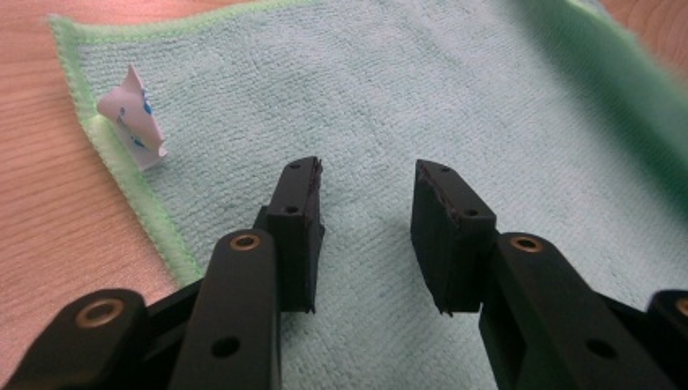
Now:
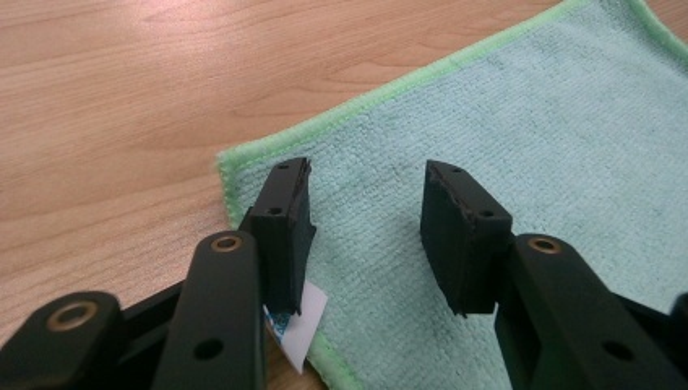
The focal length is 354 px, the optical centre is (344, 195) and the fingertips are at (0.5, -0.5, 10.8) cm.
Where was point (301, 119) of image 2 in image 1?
[159, 19]
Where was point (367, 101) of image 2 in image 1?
[238, 9]
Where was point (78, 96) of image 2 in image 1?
out of view
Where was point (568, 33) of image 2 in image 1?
out of view
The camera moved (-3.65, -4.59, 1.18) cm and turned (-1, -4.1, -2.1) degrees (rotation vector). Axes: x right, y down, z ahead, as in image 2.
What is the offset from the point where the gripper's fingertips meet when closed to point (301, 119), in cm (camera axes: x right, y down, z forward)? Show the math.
Match in image 1: (159, 19)
Lens distortion: small
Without the rotation = (159, 19) rotated by (1, 4.1, 2.1) degrees = (195, 11)
Disparity in y = 11 - 119 = -108 px
Pixels from centre = 11 - 195 = -184 px
Depth = (focal length * move down - pixels from centre * move ahead) / disparity = (354 * (-4.59) - (-184) * 1.18) / (-108) = (-1624.86 - (-217.12)) / (-108) = -1407.74 / (-108) = 13.0 cm
Right of the camera = (x - centre x) * depth / focal length = (301 - 344) * 13.0 / 354 = -1.6 cm
Down from the camera = (y - centre y) * depth / focal length = (119 - 195) * 13.0 / 354 = -2.8 cm
From the fingertips = (right, down, depth) - fingertips = (-1.6, -2.8, 13.0) - (0.5, -0.5, 10.8) = (-2.1, -2.3, 2.2) cm
Between the fingers? no
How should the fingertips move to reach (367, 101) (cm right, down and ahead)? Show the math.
Match in image 1: (238, 9)
Lens distortion: small
Without the rotation = (238, 9) rotated by (1, 4.1, 2.1) degrees = (271, 1)
Disparity in y = 1 - 101 = -100 px
Pixels from centre = 1 - 195 = -194 px
Depth = (focal length * move down - pixels from centre * move ahead) / disparity = (354 * (-4.59) - (-194) * 1.18) / (-100) = (-1624.86 - (-228.92)) / (-100) = -1395.94 / (-100) = 14.0 cm
Right of the camera = (x - centre x) * depth / focal length = (367 - 344) * 14.0 / 354 = 0.9 cm
Down from the camera = (y - centre y) * depth / focal length = (101 - 195) * 14.0 / 354 = -3.7 cm
From the fingertips = (right, down, depth) - fingertips = (0.9, -3.7, 14.0) - (0.5, -0.5, 10.8) = (0.4, -3.2, 3.2) cm
Between the fingers? no
